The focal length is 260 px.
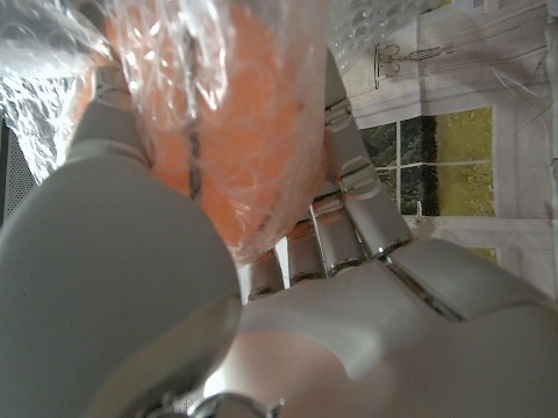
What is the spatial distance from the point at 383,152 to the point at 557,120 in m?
0.217

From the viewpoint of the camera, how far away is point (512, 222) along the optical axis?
36.7 cm

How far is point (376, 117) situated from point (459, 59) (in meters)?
0.145

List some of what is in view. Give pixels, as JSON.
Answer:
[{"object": "wrapped ball", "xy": [243, 128]}]

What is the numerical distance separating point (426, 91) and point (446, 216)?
195 mm

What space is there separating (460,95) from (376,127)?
127mm

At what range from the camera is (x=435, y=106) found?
430mm

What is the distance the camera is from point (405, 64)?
18.50 inches

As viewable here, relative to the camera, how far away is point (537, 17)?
1.288ft

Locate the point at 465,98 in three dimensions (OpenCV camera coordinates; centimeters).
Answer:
(28.9, -15.8, 41.3)

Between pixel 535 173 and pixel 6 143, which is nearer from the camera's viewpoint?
pixel 535 173

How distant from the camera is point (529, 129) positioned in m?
0.373

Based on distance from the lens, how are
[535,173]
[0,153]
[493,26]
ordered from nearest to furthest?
[535,173]
[493,26]
[0,153]

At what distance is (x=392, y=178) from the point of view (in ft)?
1.440

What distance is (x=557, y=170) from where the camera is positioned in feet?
1.164

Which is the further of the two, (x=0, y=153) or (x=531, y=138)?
(x=0, y=153)

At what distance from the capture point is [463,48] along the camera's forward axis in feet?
1.437

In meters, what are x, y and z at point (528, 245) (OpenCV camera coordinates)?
(0.335, 0.046, 0.356)
